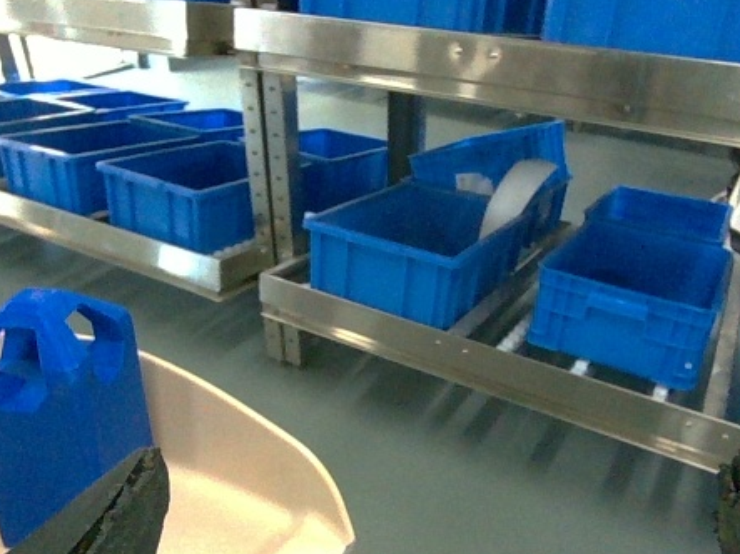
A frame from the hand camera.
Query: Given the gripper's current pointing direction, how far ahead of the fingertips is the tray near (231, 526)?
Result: 4.0 inches
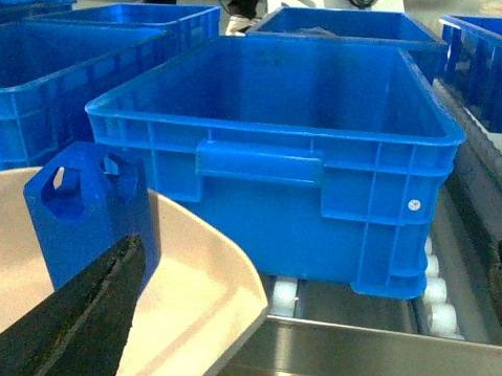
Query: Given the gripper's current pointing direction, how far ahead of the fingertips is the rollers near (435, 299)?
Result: 8.1 inches
